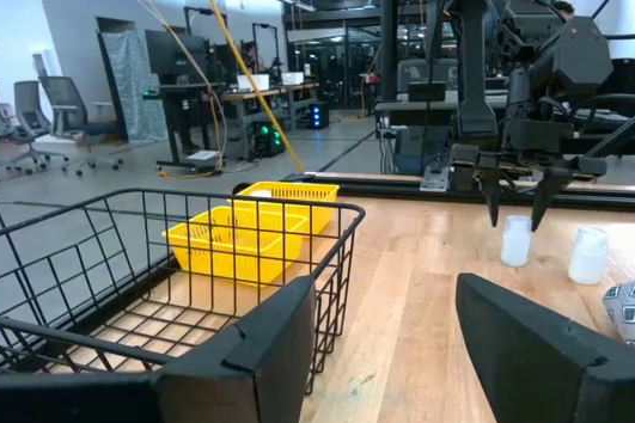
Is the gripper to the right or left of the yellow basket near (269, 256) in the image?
right
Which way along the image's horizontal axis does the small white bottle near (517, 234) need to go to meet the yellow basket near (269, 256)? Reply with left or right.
left
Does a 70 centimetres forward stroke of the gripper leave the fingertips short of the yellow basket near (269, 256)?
no
